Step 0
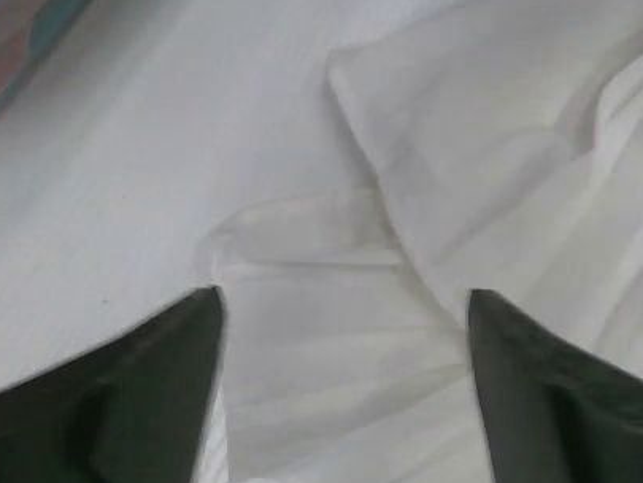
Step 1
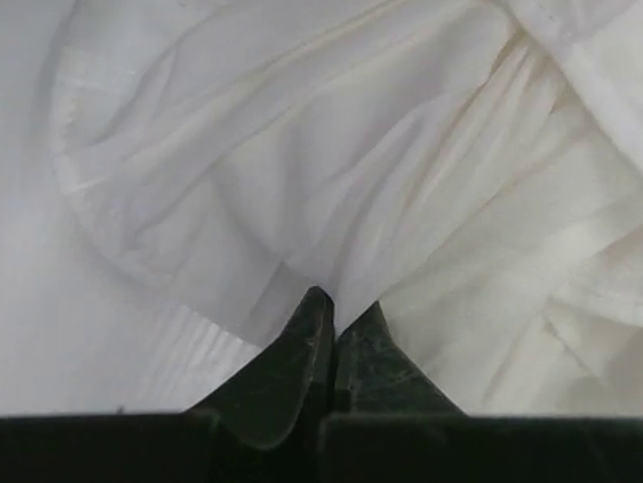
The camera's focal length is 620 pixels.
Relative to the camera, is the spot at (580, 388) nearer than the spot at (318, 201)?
nope
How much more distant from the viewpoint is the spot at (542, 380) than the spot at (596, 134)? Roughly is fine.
About 3 cm further away.
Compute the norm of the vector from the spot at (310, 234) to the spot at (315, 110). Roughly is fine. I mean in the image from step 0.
About 5 cm, straight-line.
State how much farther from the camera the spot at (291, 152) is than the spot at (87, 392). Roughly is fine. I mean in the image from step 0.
Depth difference is 16 cm.
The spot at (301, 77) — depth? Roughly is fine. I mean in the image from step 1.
I'd say 15 cm.
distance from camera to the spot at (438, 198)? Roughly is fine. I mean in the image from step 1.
15 cm, roughly.
